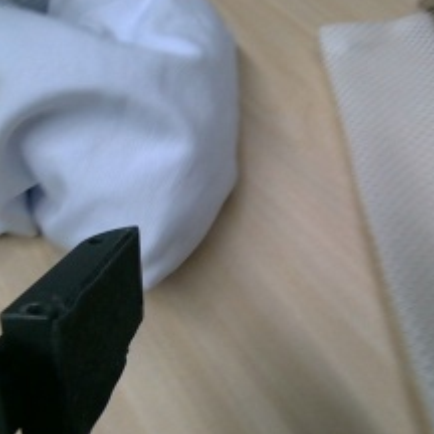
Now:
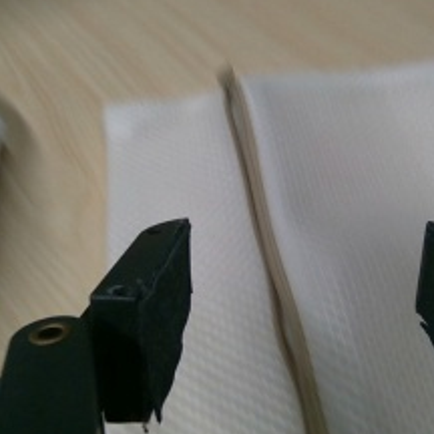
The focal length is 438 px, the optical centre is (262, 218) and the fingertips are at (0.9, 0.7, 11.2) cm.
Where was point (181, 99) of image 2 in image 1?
[388, 22]
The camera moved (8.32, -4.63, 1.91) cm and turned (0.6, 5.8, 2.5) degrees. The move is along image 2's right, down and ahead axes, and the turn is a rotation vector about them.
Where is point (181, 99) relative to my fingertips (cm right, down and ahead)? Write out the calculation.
Same point in image 1: (388, 22)
Lens distortion: small
Corrected for the turn = (388, 22) rotated by (-0.6, -5.8, -2.5) degrees = (333, 28)
Disparity in x = 333 − 181 = 152 px
Pixels from centre = 333 − 262 = 71 px
Depth = (focal length × move right − pixels from centre × move ahead) / disparity = (438 × 8.32 − 71 × 1.91) / 152 = (3644.16 − 135.61) / 152 = 3508.55 / 152 = 23.1 cm
Right of the camera = (x − centre x) × depth / focal length = (181 − 262) × 23.1 / 438 = -4.3 cm
Down from the camera = (y − centre y) × depth / focal length = (99 − 218) × 23.1 / 438 = -6.3 cm
From the fingertips = (right, down, depth) − fingertips = (-4.3, -6.3, 23.1) − (0.9, 0.7, 11.2) = (-5.2, -7.0, 11.9) cm
Would the fingertips close on that exact spot? no
